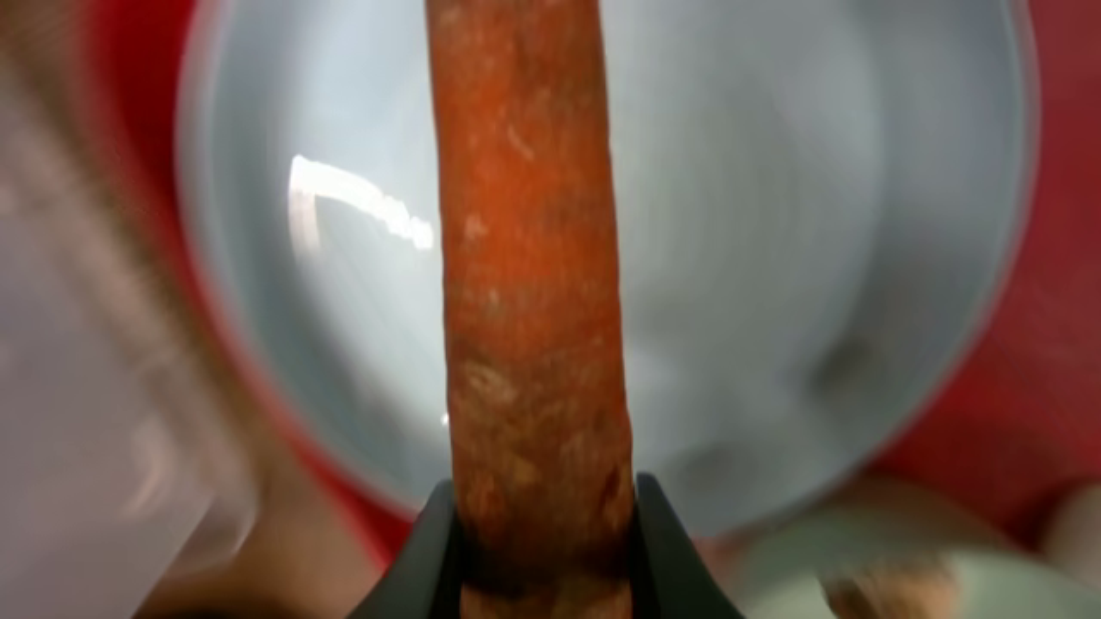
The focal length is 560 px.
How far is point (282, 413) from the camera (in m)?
0.17
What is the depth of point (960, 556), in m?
0.13
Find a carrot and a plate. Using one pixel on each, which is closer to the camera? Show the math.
Carrot: pixel (537, 396), depth ≈ 7.2 cm
Plate: pixel (823, 119), depth ≈ 13.2 cm
Compare the depths: 7.2 < 13.2
Closer: carrot
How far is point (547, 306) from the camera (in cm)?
7.2
